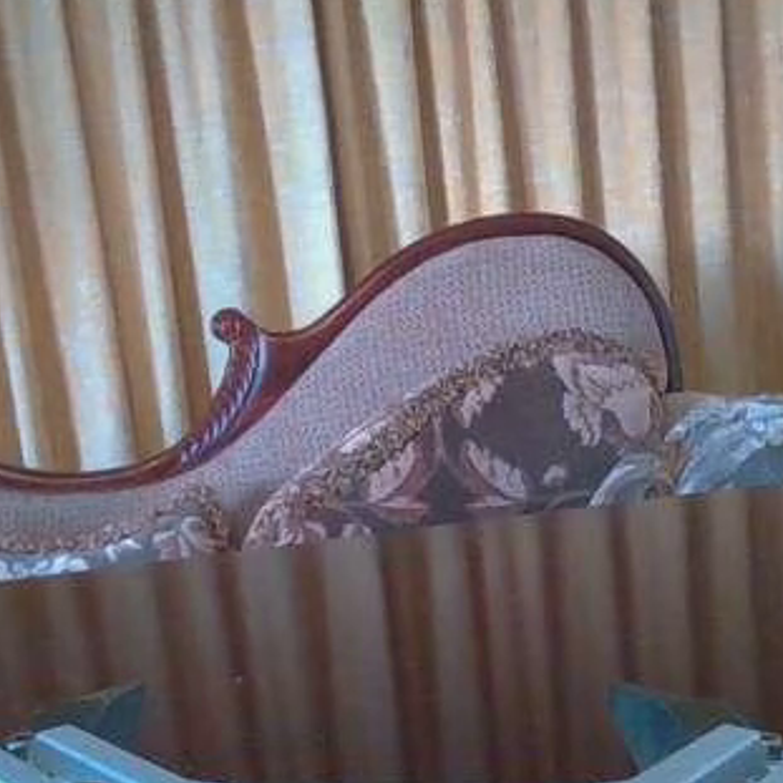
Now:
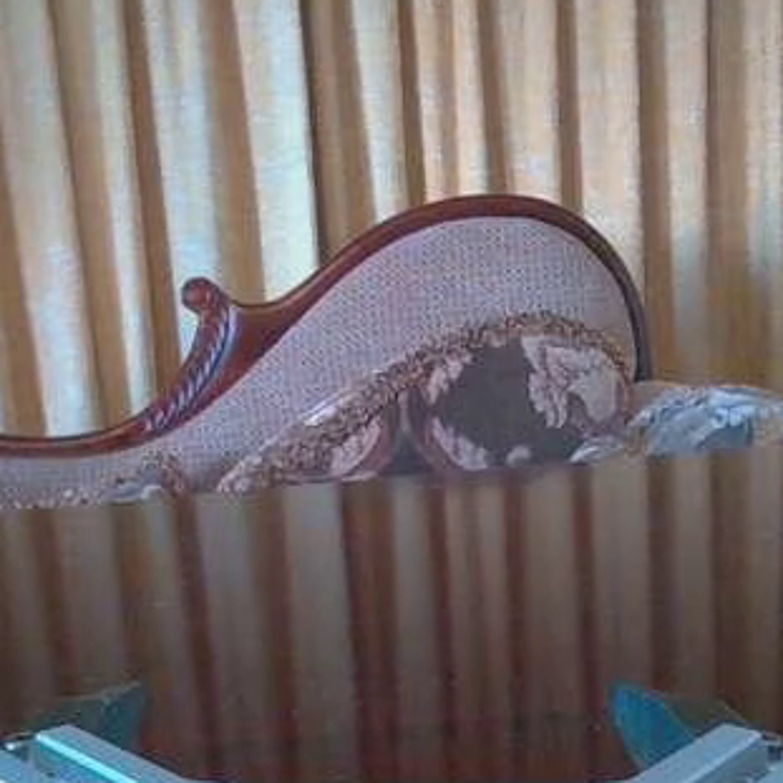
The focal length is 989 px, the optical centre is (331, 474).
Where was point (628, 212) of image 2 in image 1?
[651, 223]
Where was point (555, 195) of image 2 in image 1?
[577, 209]
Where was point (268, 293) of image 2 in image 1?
[296, 320]
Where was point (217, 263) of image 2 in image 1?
[244, 291]
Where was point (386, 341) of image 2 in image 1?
[417, 364]
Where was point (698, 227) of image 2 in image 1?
[722, 234]
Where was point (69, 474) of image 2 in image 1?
[107, 508]
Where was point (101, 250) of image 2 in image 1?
[129, 282]
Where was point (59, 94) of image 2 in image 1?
[81, 131]
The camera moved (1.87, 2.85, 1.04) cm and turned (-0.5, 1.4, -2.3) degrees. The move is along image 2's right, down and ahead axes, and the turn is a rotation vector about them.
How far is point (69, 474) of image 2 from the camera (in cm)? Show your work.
Same point in image 1: (107, 508)
Lens distortion: small
Corrected for the turn = (107, 508) rotated by (0.5, -1.4, 2.3) degrees = (80, 490)
Shift in y = 490 - 474 = 16 px
Pixels from centre = 490 - 474 = 16 px
Depth = (focal length · move down - pixels from centre · move ahead) / shift = (989 · 2.85 - 16 · 1.04) / 16 = (2818.65 - 16.64) / 16 = 2802.01 / 16 = 175.1 cm
